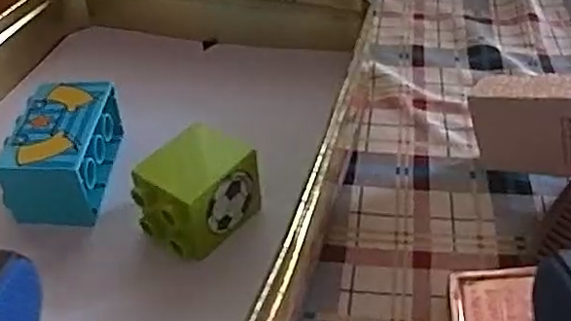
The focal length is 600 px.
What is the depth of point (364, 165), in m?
0.278
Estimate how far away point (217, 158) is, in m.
0.221
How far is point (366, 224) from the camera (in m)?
0.247
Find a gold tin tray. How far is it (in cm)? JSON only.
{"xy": [302, 228], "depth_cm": 18.1}
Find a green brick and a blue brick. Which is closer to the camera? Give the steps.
Green brick: at (196, 189), depth ≈ 20.8 cm
Blue brick: at (57, 140), depth ≈ 23.2 cm
Comparison: 20.8 < 23.2
Closer: green brick
